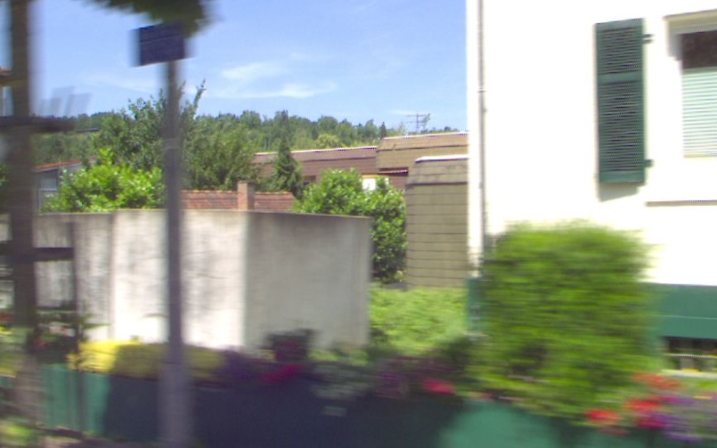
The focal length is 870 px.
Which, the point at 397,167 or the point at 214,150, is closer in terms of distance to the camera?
the point at 214,150

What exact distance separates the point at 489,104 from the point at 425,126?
163 feet

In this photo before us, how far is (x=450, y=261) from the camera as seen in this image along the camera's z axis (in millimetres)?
23646

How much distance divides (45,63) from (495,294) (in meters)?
2.14

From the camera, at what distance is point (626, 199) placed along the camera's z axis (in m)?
8.75

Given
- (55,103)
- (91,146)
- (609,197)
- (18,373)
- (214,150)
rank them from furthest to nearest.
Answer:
(91,146) → (214,150) → (609,197) → (18,373) → (55,103)

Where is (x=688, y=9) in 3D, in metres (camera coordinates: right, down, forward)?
(3.12, -1.95, 8.38)

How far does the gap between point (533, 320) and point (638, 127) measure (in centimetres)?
529

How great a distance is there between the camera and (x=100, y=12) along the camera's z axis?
10.9 feet

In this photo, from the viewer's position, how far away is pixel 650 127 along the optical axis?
858 cm

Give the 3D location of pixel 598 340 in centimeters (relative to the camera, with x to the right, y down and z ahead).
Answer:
(102, 48, 377)

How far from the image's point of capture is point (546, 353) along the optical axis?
386 centimetres

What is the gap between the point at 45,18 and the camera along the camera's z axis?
10.3 ft

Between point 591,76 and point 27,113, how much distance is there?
22.5 ft

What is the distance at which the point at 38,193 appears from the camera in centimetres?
312

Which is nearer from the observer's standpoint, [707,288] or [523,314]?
[523,314]

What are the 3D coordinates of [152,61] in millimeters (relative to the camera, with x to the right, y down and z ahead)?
(-1108, -842, 4662)

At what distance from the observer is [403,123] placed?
5331 cm

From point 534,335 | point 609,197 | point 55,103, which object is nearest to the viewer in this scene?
point 55,103

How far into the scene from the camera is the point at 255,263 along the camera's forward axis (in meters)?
8.32

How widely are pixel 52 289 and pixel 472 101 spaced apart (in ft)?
22.8

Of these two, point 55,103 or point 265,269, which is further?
point 265,269

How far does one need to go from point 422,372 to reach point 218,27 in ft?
16.8
